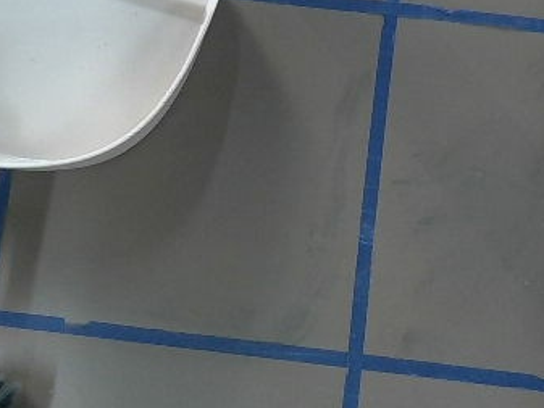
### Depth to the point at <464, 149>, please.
Close to 498 mm.

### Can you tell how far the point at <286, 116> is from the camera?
Looks like 499 mm.

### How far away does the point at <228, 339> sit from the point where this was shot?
The point at <228, 339> sits about 485 mm away.

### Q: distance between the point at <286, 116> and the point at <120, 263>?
They're about 147 mm apart.

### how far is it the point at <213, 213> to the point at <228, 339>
Close to 82 mm.

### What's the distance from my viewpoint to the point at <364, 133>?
Depth: 498 mm.

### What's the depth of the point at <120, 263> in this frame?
It's 489 mm away.

